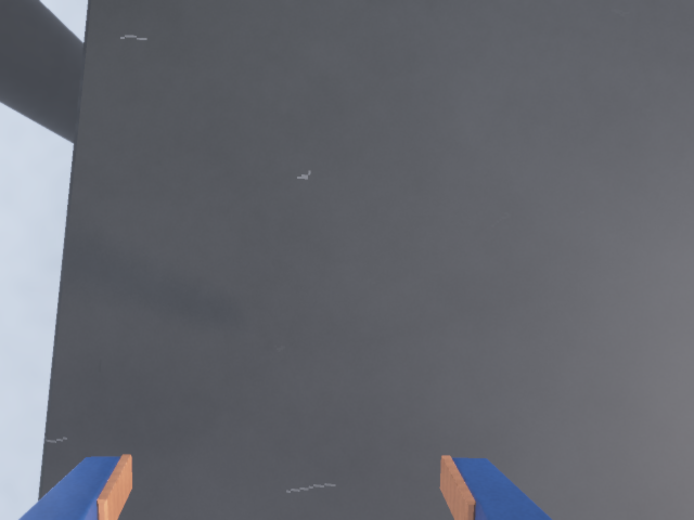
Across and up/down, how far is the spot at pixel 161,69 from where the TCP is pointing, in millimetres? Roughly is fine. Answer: 41 to the left and 94 up
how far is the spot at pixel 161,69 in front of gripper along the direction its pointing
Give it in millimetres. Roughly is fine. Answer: 89
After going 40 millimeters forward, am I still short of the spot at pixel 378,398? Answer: yes
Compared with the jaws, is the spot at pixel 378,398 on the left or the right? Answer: right
